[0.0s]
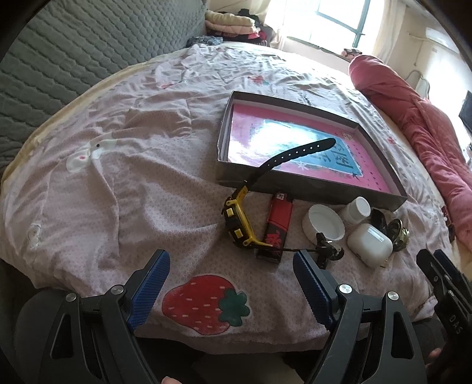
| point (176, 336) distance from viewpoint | 13.0 cm |
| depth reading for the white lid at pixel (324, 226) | 17.8 cm |
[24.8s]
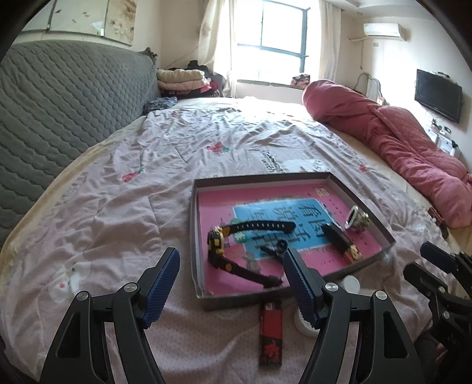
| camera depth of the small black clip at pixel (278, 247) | 22.9 cm |
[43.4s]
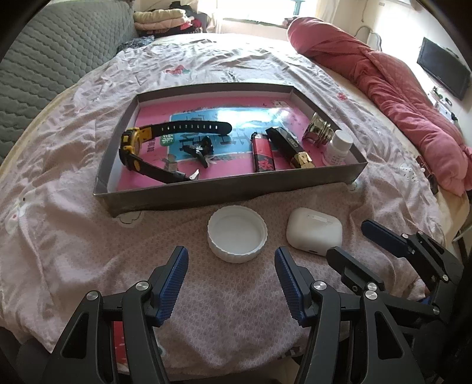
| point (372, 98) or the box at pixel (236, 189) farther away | Point (372, 98) |
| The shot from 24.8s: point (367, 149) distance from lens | 70.8 cm |
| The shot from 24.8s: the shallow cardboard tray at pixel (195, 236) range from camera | 23.8 cm |
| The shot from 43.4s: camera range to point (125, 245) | 13.6 cm |
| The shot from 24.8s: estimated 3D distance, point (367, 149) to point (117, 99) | 135.7 cm |
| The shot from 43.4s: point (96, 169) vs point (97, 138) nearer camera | Point (96, 169) |
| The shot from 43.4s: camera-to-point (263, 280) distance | 13.8 cm |
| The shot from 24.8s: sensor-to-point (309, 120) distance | 91.5 cm |
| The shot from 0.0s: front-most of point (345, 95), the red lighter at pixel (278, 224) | The red lighter at pixel (278, 224) |
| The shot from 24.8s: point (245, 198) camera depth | 33.4 cm |
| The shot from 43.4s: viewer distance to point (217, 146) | 21.1 cm |
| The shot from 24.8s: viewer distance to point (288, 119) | 89.6 cm |
